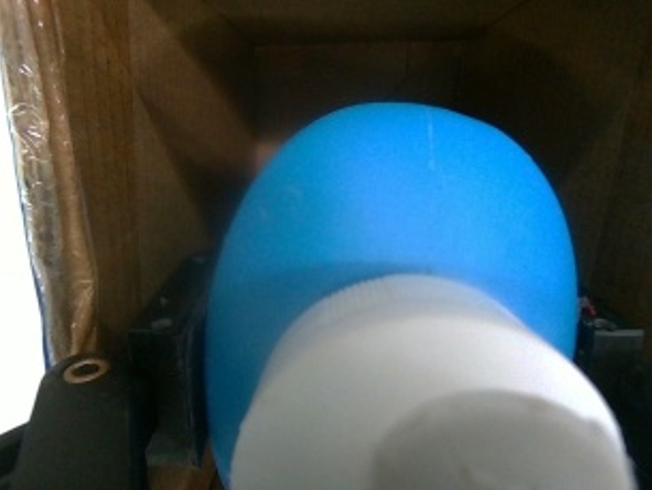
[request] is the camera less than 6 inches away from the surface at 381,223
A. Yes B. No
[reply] A
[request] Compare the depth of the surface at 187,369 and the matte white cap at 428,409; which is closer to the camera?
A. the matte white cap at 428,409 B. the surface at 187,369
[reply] A
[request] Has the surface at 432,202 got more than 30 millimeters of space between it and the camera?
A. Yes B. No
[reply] A
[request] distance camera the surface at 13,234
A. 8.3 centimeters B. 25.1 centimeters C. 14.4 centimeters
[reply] B
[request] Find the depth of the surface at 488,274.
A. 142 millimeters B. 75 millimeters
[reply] B
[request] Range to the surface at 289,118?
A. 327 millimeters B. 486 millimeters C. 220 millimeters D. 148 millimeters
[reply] C
